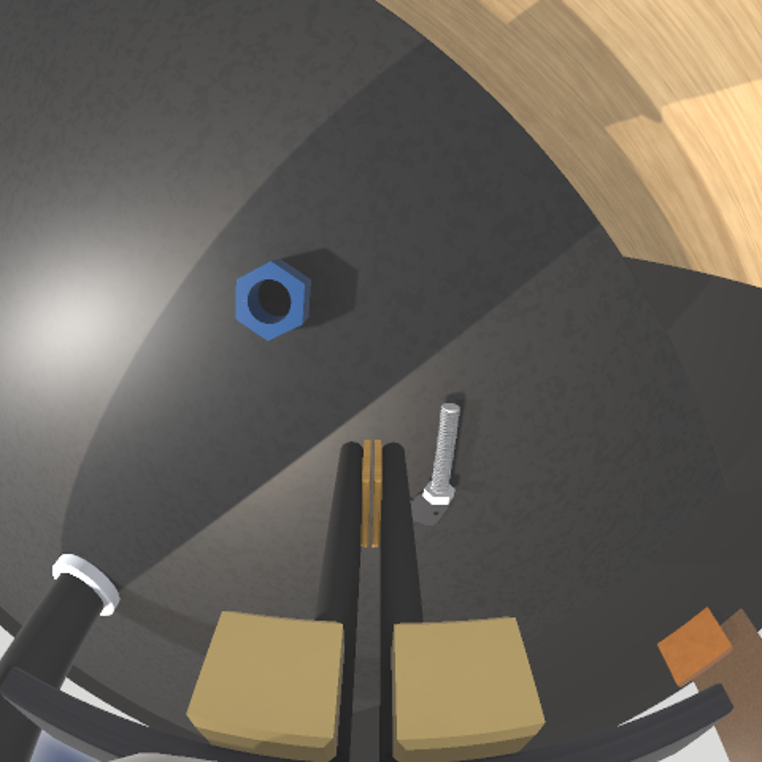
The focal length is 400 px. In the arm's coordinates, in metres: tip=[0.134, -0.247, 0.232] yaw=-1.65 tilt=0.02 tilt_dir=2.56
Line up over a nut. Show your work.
Nut: pixel (257, 313)
Going straight down, the gripper lands at: (376, 339)
Gap right in the image: about -0.068 m
Gap up in the image: about 0.018 m
Image right, in the arm's axes = (cos(yaw), sin(yaw)) = (cos(-1.65), sin(-1.65)) = (-0.079, -0.997)
Image up, in the arm's axes = (-sin(yaw), cos(yaw)) = (0.997, -0.079)
Move = gap right * image right + gap up * image up = -0.068 * (-0.079, -0.997) + 0.018 * (0.997, -0.079) = (0.023, 0.066) m
Target = tip + move = (0.134, -0.247) + (0.023, 0.066) = (0.157, -0.181) m
Length of the move = sqrt(0.023^2 + 0.066^2) = 0.070 m
Already lined up (within 0.02 m)? 0.070 >= 0.02, so no
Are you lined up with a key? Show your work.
Key: pixel (426, 510)
Going straight down, the gripper lands at: (376, 339)
Gap right in the image: about 0.039 m
Gap up in the image: about -0.125 m
Image right, in the arm's axes = (cos(yaw), sin(yaw)) = (cos(-1.65), sin(-1.65)) = (-0.079, -0.997)
Image up, in the arm's axes = (-sin(yaw), cos(yaw)) = (0.997, -0.079)
Move = gap right * image right + gap up * image up = 0.039 * (-0.079, -0.997) + (-0.125) * (0.997, -0.079) = (-0.128, -0.029) m
Target = tip + move = (0.134, -0.247) + (-0.128, -0.029) = (0.006, -0.276) m
Length of the move = sqrt((-0.128)^2 + (-0.029)^2) = 0.131 m
Lined up (within 0.02 m)? 0.131 >= 0.02, so no
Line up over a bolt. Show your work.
Bolt: pixel (443, 457)
Going straight down, the gripper lands at: (376, 339)
Gap right in the image: about 0.044 m
Gap up in the image: about -0.073 m
Image right, in the arm's axes = (cos(yaw), sin(yaw)) = (cos(-1.65), sin(-1.65)) = (-0.079, -0.997)
Image up, in the arm's axes = (-sin(yaw), cos(yaw)) = (0.997, -0.079)
Move = gap right * image right + gap up * image up = 0.044 * (-0.079, -0.997) + (-0.073) * (0.997, -0.079) = (-0.076, -0.038) m
Target = tip + move = (0.134, -0.247) + (-0.076, -0.038) = (0.058, -0.285) m
Length of the move = sqrt((-0.076)^2 + (-0.038)^2) = 0.085 m
Already lined up (within 0.02 m)? 0.085 >= 0.02, so no
